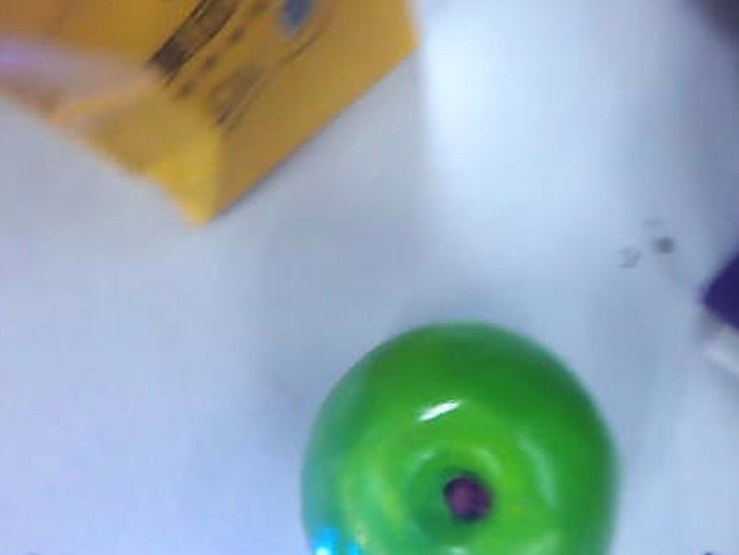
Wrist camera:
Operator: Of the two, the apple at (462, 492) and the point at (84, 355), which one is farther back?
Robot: point at (84, 355)
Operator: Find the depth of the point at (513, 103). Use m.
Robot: 0.266
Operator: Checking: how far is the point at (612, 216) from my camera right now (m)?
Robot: 0.256
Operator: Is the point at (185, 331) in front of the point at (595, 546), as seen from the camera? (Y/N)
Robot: N
